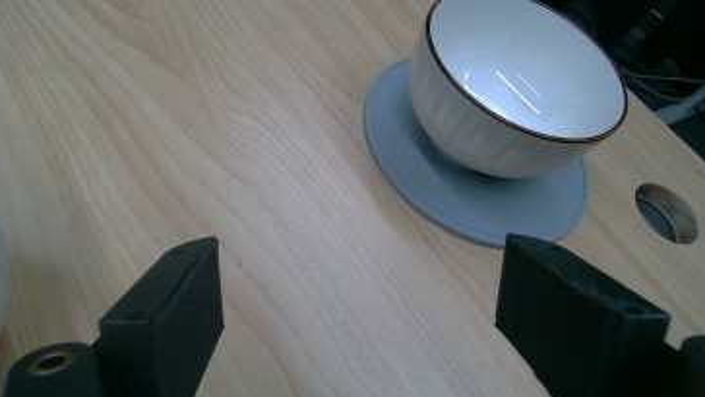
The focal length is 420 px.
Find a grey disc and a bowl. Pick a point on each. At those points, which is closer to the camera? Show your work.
Grey disc: at (483, 206), depth ≈ 25.2 cm
Bowl: at (508, 128), depth ≈ 19.3 cm
Comparison: 19.3 < 25.2
Closer to the camera: bowl
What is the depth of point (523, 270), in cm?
8.9
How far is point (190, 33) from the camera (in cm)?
27.0
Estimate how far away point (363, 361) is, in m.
0.196
